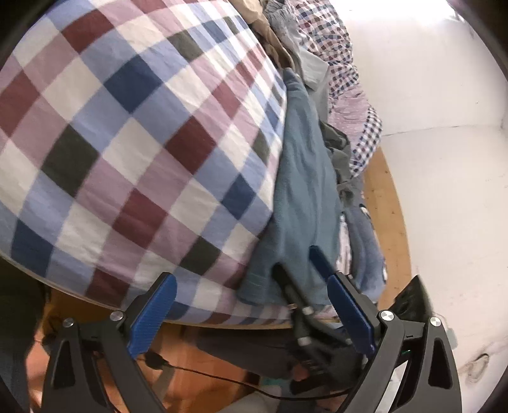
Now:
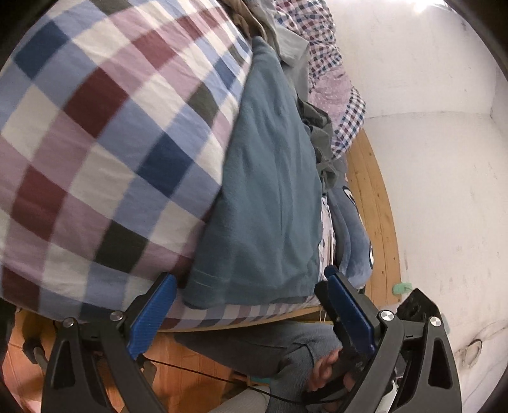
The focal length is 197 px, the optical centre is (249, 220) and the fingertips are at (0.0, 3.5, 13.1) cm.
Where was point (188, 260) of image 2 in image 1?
[244, 267]
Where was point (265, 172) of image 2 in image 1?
[301, 200]
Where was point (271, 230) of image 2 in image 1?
[303, 245]
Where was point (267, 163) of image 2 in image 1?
[302, 193]
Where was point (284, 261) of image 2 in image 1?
[311, 272]
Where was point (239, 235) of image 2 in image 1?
[283, 249]
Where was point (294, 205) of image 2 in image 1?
[319, 224]
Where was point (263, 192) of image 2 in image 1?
[298, 215]
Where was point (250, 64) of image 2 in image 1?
[286, 101]
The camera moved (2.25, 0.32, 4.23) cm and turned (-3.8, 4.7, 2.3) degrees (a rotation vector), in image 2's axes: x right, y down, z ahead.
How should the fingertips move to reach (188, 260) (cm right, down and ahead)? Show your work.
Match in image 1: (244, 267)
Lens distortion: too large to triangulate
Depth ≈ 11.6 cm
Right of the camera ≈ -3.8 cm
Down from the camera ≈ 2.5 cm
From the fingertips = (right, down, depth) - fingertips = (-3.8, 2.5, 11.6) - (0.0, 3.5, 13.1) = (-3.8, -1.0, -1.5) cm
Between the fingers? maybe
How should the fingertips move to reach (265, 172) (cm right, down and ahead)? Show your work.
Match in image 1: (301, 200)
Lens distortion: too large to triangulate
Depth ≈ 15.2 cm
Right of the camera = (x - centre x) × depth / focal length = (265 - 249) × 15.2 / 197 = 1.2 cm
Down from the camera = (y - centre y) × depth / focal length = (172 - 220) × 15.2 / 197 = -3.7 cm
From the fingertips = (right, down, depth) - fingertips = (1.2, -3.7, 15.2) - (0.0, 3.5, 13.1) = (1.2, -7.2, 2.1) cm
Between the fingers? no
